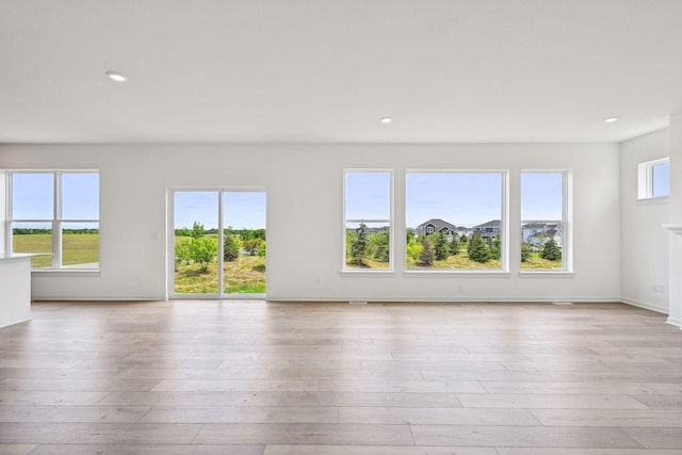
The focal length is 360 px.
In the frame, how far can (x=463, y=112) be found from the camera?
454 centimetres

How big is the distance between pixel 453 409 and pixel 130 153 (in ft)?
20.7

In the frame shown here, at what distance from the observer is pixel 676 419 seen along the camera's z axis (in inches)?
90.3

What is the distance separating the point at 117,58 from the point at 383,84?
241 centimetres

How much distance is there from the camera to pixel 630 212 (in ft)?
19.4

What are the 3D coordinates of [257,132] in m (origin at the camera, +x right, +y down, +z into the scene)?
(-1.27, -1.44, 5.50)

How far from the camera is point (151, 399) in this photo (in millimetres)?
2561

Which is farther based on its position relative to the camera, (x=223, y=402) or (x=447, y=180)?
(x=447, y=180)

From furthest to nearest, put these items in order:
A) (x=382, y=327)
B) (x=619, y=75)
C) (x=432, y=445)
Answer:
1. (x=382, y=327)
2. (x=619, y=75)
3. (x=432, y=445)

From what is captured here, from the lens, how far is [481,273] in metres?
6.19

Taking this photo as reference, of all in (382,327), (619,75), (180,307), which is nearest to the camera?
(619,75)

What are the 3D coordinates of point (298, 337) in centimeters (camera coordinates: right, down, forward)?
(-47, 123, 406)

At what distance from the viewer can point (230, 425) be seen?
87.3 inches

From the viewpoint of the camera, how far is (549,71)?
338 centimetres

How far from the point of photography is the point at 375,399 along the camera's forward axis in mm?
2568

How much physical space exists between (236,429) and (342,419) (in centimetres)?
65

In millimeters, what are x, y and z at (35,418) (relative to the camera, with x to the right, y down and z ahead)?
(-1937, 1210, 2303)

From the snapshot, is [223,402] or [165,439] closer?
[165,439]

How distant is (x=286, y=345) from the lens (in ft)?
12.3

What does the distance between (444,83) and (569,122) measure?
245cm

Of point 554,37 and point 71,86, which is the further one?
point 71,86

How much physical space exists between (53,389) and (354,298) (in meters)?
4.20

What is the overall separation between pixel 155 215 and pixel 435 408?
558cm
